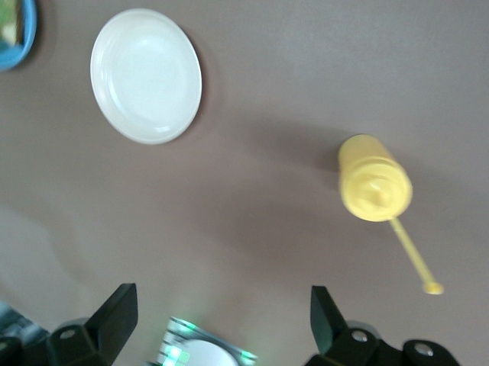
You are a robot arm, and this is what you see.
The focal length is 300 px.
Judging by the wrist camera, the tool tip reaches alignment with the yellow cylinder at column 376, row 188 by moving up.
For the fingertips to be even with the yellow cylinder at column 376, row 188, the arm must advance one hundred twenty-one millimetres.
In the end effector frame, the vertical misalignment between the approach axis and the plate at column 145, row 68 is two hundred eleven millimetres up.
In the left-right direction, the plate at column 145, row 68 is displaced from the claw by one hundred fifty millimetres to the left.
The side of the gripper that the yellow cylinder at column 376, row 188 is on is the right.
